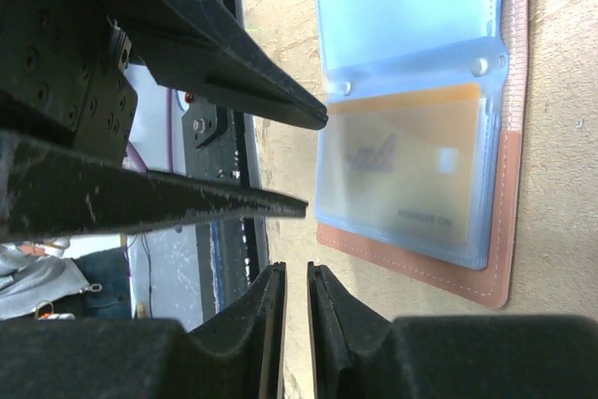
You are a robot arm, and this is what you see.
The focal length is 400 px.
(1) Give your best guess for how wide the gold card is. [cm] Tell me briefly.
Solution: Around 6.2 centimetres, I'd say.
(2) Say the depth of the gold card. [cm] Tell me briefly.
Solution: Maybe 17.2 centimetres.
